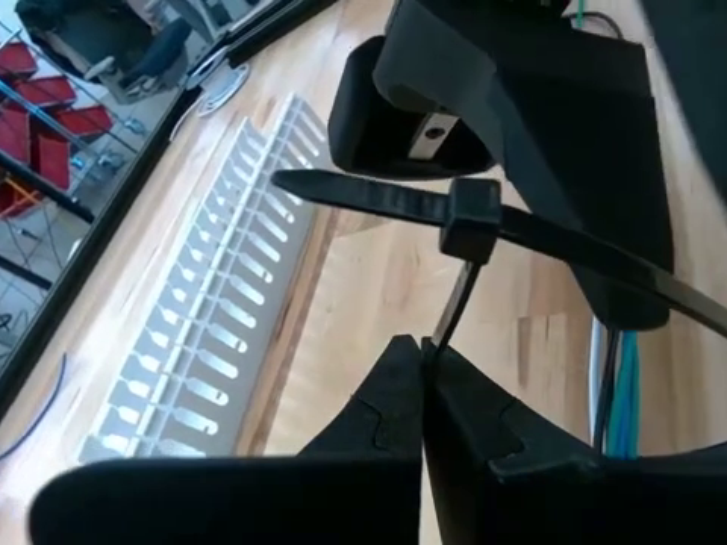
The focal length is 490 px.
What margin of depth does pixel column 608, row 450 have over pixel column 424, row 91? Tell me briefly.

Estimated 2.4 centimeters.

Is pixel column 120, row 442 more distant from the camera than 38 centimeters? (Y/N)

N

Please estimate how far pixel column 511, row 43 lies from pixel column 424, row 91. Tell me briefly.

About 2.1 centimeters apart.

